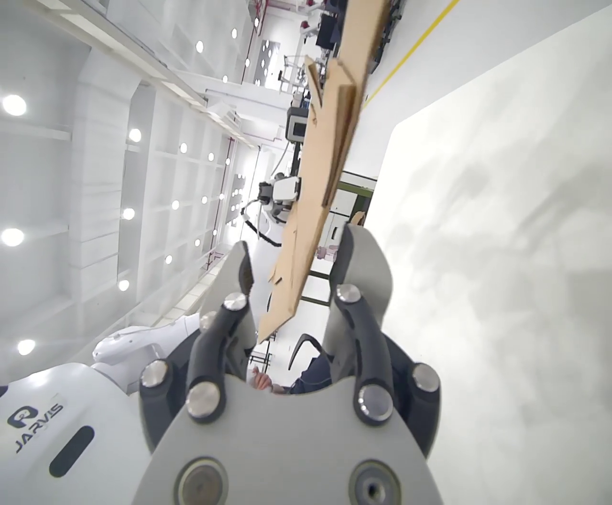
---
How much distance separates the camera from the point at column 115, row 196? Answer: about 4.05 m
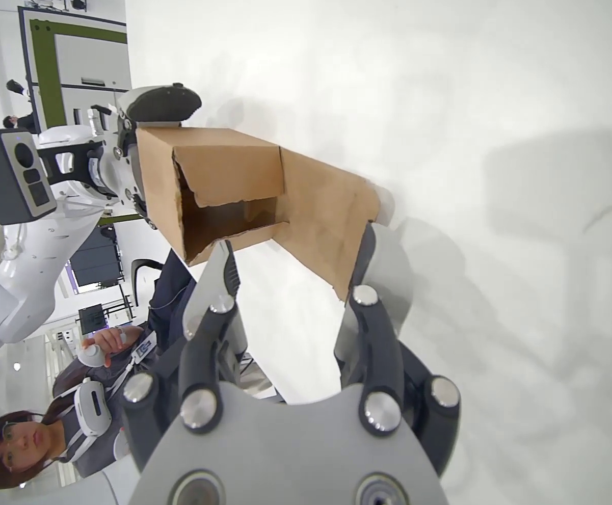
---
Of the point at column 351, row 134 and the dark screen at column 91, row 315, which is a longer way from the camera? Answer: the dark screen at column 91, row 315
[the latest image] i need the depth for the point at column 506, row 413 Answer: about 0.11 m
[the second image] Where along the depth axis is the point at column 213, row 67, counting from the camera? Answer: about 0.22 m
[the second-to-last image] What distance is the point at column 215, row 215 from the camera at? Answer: about 7.21 m
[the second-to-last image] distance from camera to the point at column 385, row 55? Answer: about 2.71 m
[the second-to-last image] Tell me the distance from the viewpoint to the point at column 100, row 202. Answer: about 3.81 m
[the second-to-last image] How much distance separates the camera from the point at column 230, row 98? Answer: about 4.87 m
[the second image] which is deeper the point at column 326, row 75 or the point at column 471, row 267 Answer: the point at column 326, row 75
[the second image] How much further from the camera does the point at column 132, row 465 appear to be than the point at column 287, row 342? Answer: about 0.06 m
